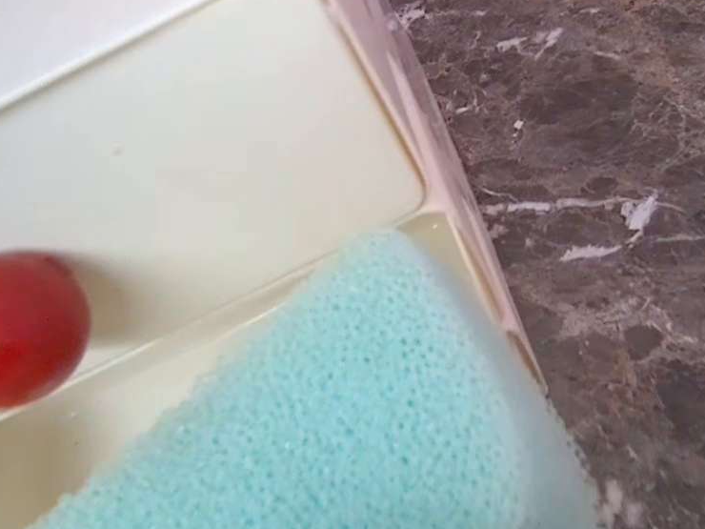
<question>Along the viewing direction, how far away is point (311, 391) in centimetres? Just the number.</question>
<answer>11.1</answer>
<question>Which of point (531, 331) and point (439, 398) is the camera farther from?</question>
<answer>point (531, 331)</answer>
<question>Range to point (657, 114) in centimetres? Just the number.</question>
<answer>32.6</answer>
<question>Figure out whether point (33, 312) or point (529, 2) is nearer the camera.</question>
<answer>point (33, 312)</answer>
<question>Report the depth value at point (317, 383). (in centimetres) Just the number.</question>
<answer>11.1</answer>
